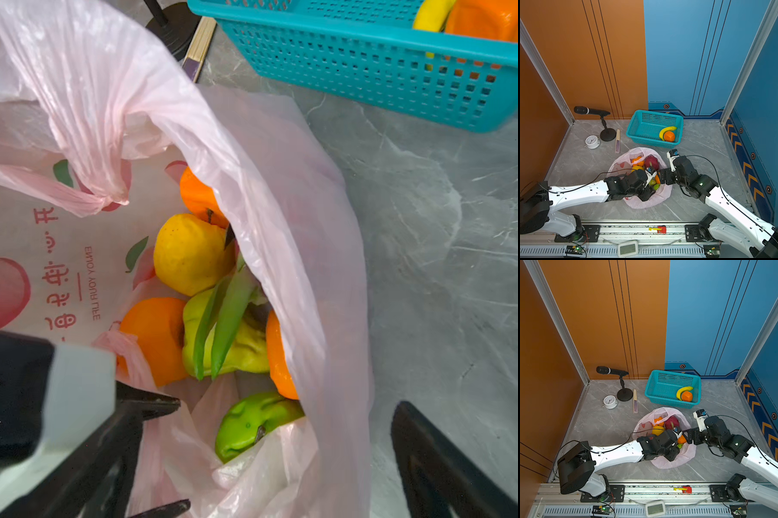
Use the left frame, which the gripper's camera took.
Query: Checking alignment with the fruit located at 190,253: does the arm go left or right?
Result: left
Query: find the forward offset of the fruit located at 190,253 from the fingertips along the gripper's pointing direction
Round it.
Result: 16 cm
